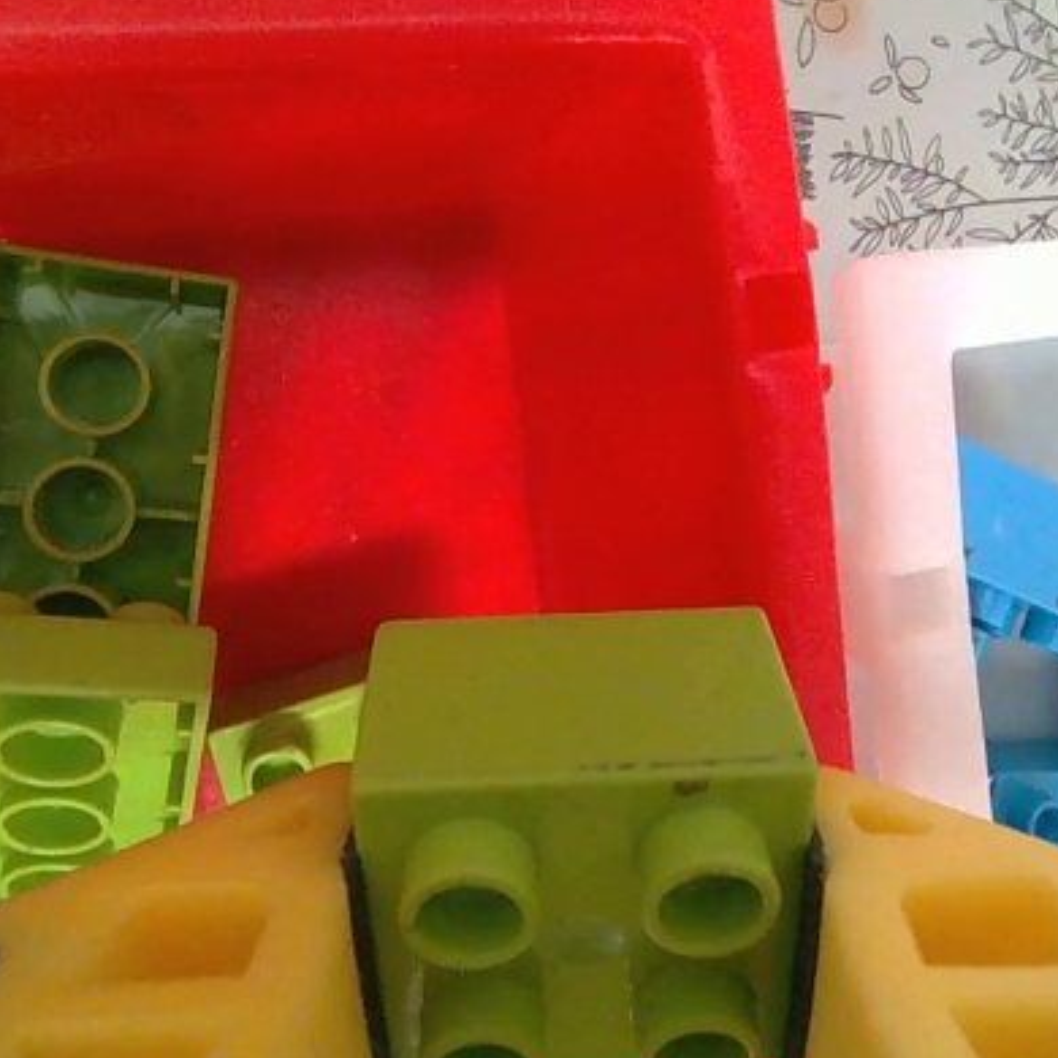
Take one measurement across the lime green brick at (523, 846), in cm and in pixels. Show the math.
Actual size ≈ 3.3 cm
Edge pixels: (354, 846), (817, 846)
Apparent size = 817 - 354 = 463 px
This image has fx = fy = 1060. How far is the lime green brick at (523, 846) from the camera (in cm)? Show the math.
Depth = focal length * actual size / apparent size = 1060 * 3.3 / 463 = 7.6 cm
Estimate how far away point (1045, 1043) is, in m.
0.057
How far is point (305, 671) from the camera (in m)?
0.160
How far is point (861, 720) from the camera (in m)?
0.107
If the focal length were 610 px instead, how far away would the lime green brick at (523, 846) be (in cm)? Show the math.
Depth = focal length * actual size / apparent size = 610 * 3.3 / 463 = 4.3 cm
